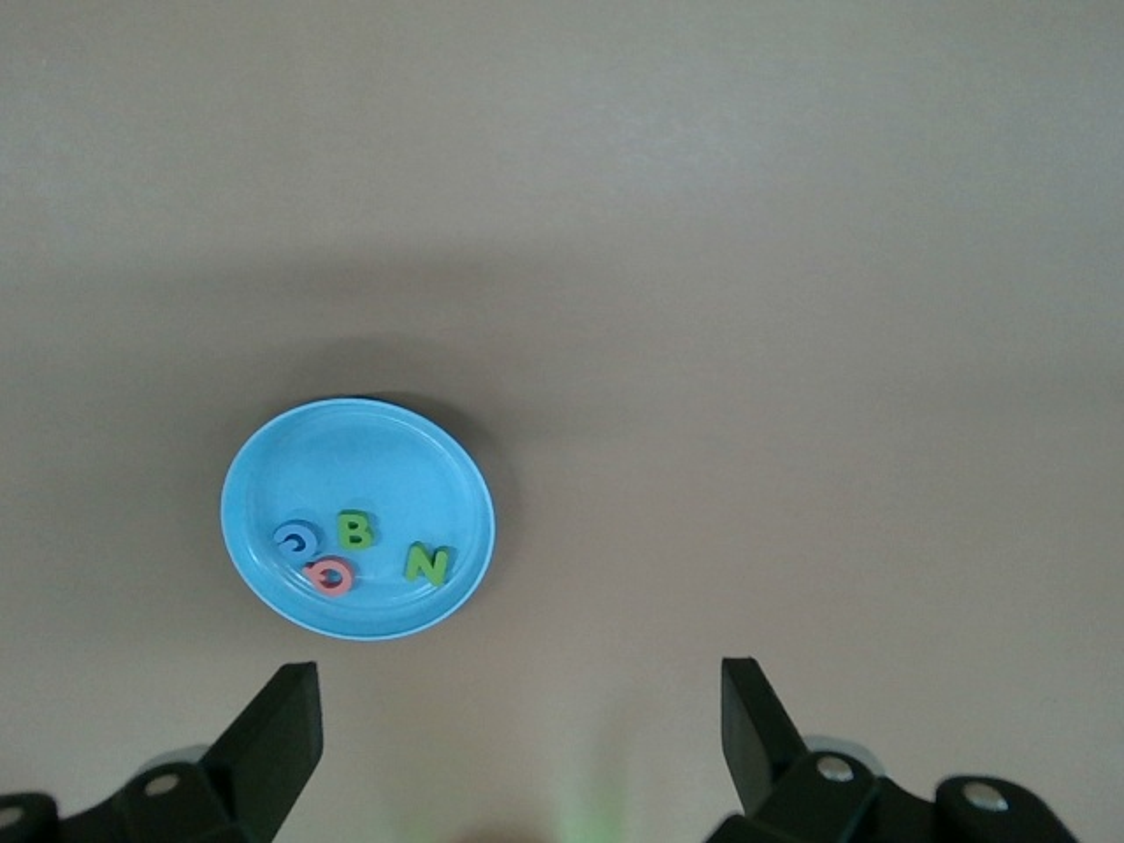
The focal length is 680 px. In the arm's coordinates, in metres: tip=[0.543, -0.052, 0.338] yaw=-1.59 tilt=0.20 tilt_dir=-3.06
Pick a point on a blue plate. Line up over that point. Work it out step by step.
Blue plate: at (357, 510)
Going straight down, the gripper lands at: (536, 359)
Offset right in the picture ≈ -0.138 m
Offset up in the picture ≈ -0.114 m
Picture right, in the arm's axes = (cos(yaw), sin(yaw)) = (cos(-1.59), sin(-1.59)) = (-0.019, -1.000)
Picture up, in the arm's axes = (-sin(yaw), cos(yaw)) = (1.000, -0.019)
Move = offset right · picture right + offset up · picture up = -0.138 · (-0.019, -1.000) + (-0.114) · (1.000, -0.019) = (-0.111, 0.140) m
Goal = tip + move = (0.543, -0.052) + (-0.111, 0.140) = (0.432, 0.088) m
Distance to move = √((-0.111)² + 0.140²) = 0.179 m
Already lined up (within 0.02 m)? 0.179 ≥ 0.02, so no
